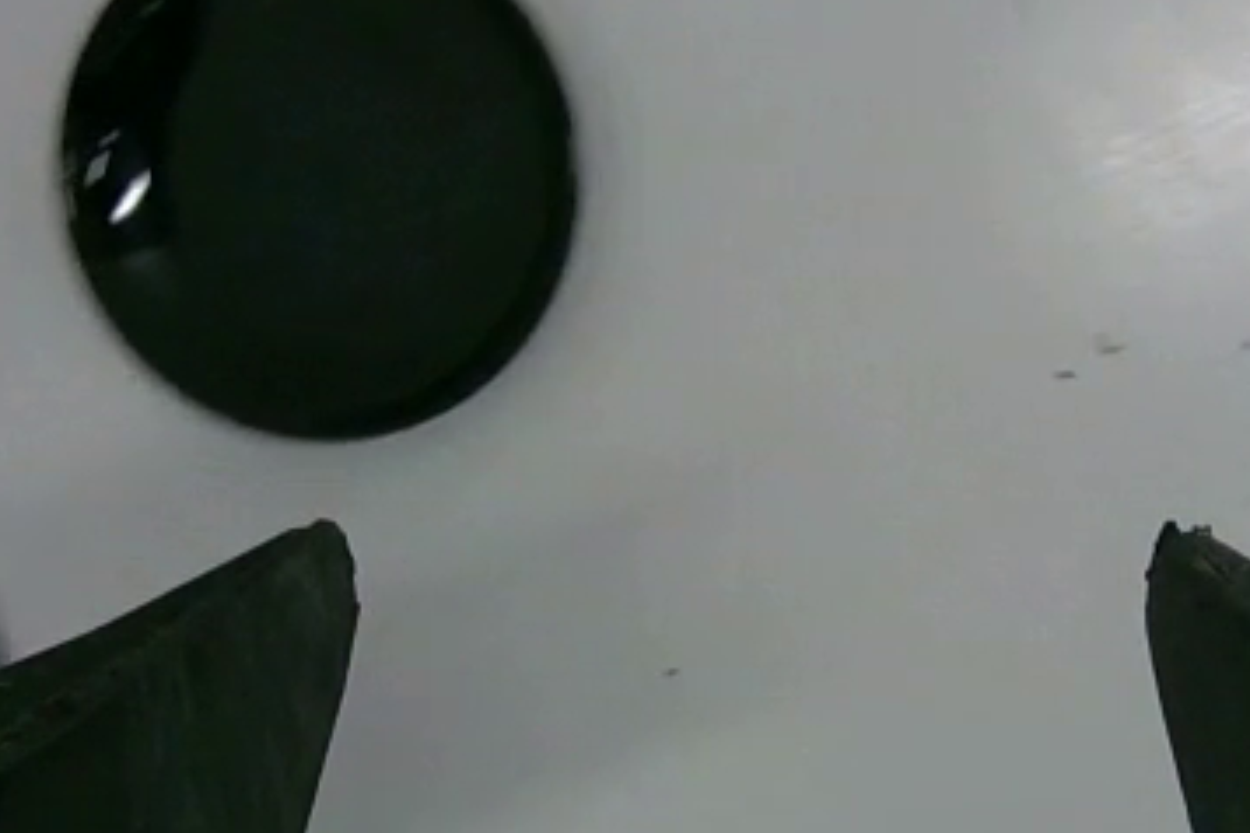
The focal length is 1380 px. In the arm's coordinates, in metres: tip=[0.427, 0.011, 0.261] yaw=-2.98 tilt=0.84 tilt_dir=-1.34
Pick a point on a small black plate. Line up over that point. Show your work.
Small black plate: at (316, 117)
Where the gripper would land: (849, 426)
Gap right in the picture ≈ -0.150 m
Gap up in the picture ≈ 0.089 m
Picture right, in the arm's axes = (cos(yaw), sin(yaw)) = (cos(-2.98), sin(-2.98)) = (-0.987, -0.161)
Picture up, in the arm's axes = (-sin(yaw), cos(yaw)) = (0.161, -0.987)
Move = gap right · picture right + gap up · picture up = -0.150 · (-0.987, -0.161) + 0.089 · (0.161, -0.987) = (0.162, -0.064) m
Target = tip + move = (0.427, 0.011) + (0.162, -0.064) = (0.589, -0.053) m
Distance to move = √(0.162² + (-0.064)²) = 0.174 m
Lined up already (within 0.02 m)? 0.174 ≥ 0.02, so no
